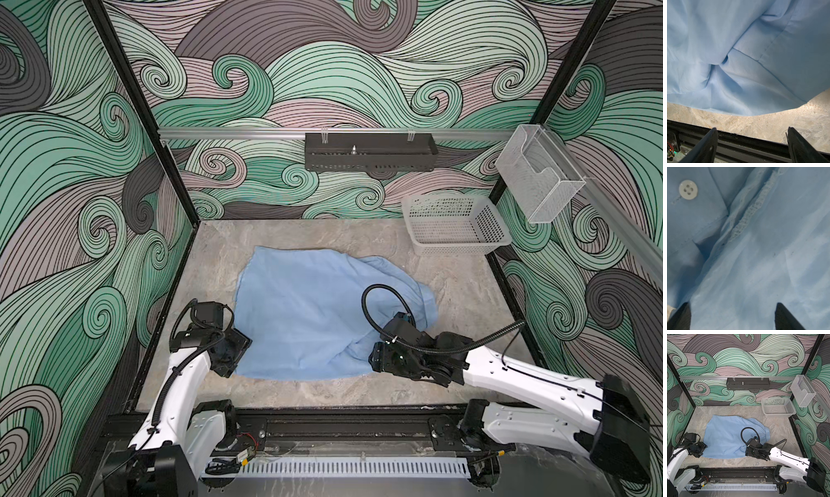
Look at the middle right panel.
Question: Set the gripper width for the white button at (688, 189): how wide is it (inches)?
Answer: Approx. 0.5 inches.

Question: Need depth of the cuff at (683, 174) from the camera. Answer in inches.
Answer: Approx. 3.7 inches.

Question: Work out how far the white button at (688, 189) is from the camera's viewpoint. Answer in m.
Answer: Approx. 0.099 metres.

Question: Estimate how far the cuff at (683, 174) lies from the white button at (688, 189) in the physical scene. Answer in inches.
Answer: Approx. 0.4 inches.

